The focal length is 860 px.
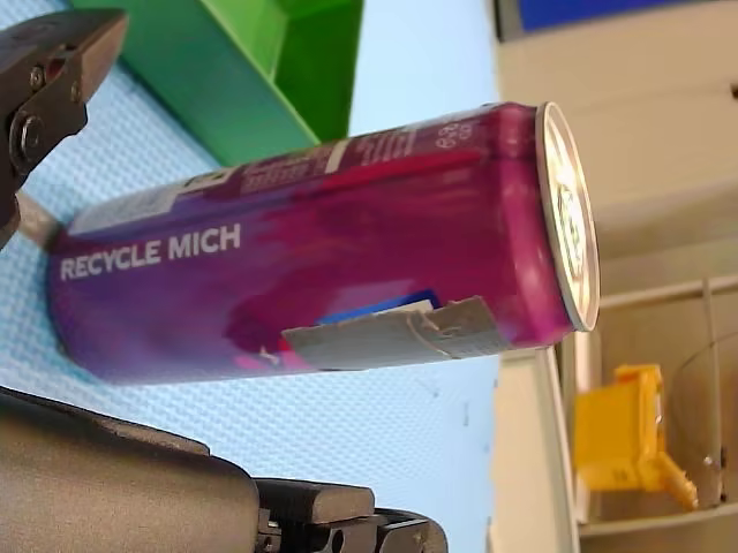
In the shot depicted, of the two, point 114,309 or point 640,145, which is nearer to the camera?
point 114,309

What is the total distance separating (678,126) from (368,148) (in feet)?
4.996

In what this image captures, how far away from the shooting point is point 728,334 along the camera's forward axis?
4.687ft

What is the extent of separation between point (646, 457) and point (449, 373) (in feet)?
2.893

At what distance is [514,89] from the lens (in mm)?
1685

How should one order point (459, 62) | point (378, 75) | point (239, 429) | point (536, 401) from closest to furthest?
point (239, 429) < point (378, 75) < point (459, 62) < point (536, 401)

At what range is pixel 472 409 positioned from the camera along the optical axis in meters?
0.573

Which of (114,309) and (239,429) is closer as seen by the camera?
(114,309)

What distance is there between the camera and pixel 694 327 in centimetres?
146.6

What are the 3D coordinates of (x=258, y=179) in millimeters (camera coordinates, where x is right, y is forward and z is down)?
(-16, 179, -13)

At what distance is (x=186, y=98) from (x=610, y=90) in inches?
58.82

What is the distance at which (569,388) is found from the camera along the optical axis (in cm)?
137.7

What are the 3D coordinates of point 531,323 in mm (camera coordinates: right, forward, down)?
(37, 156, 16)

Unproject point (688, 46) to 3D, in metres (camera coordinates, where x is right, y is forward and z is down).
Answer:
(0.743, 1.555, -0.409)

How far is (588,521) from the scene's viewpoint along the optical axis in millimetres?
1387

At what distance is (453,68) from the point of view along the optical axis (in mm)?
663

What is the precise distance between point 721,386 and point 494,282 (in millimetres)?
1450

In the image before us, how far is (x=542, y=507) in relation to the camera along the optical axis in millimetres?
1227

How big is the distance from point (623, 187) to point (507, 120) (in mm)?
1473

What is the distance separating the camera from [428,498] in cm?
49.1

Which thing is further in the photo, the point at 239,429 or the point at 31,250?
the point at 239,429

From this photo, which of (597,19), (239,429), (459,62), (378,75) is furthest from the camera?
(597,19)

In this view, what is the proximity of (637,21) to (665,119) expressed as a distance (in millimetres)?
241
